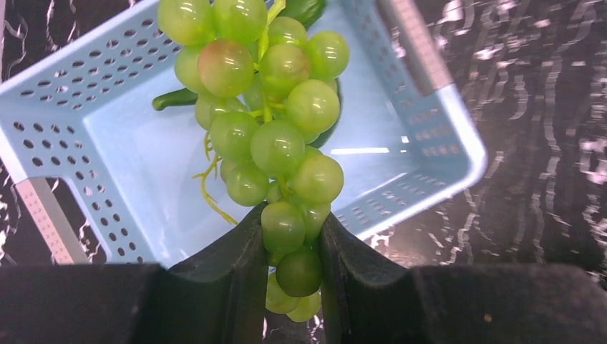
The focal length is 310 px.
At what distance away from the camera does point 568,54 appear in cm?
27.5

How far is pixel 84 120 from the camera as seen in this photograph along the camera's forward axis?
288 mm

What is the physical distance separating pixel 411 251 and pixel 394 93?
0.146m

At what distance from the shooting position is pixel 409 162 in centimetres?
27.9

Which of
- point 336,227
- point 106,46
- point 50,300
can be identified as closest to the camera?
point 50,300

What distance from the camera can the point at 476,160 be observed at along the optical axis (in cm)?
19.9

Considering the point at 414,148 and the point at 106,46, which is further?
the point at 414,148

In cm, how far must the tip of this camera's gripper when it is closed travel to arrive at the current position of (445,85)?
13.1

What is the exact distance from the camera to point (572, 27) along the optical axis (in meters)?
0.274

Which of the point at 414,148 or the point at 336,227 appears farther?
the point at 414,148

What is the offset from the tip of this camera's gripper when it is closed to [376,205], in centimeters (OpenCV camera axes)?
(6.5, 0.6, 9.5)

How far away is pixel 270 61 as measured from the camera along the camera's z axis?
11.3cm

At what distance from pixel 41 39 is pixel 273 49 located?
0.310 meters

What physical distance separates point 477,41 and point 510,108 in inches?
2.65

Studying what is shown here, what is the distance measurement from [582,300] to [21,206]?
0.410m

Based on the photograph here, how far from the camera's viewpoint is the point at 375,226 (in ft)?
0.682

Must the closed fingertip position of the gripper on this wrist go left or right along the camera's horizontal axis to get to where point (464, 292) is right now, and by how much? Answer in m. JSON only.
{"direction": "right", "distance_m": 0.019}

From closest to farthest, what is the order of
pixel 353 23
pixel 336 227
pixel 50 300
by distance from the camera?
pixel 50 300 → pixel 336 227 → pixel 353 23

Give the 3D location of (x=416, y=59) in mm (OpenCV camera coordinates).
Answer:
(77, -75, 200)

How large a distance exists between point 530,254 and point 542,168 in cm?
8.1

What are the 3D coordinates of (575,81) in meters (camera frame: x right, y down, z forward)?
(0.250, -0.085, 0.276)

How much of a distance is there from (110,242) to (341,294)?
0.259 metres

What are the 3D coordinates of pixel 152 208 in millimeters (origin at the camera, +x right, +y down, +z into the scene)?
(-140, 32, 295)

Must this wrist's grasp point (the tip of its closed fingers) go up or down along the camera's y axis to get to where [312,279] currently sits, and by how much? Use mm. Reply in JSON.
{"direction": "down", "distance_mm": 21}

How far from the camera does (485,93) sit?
0.919 feet

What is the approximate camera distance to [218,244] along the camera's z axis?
3.72 inches

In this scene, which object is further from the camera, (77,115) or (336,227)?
(77,115)
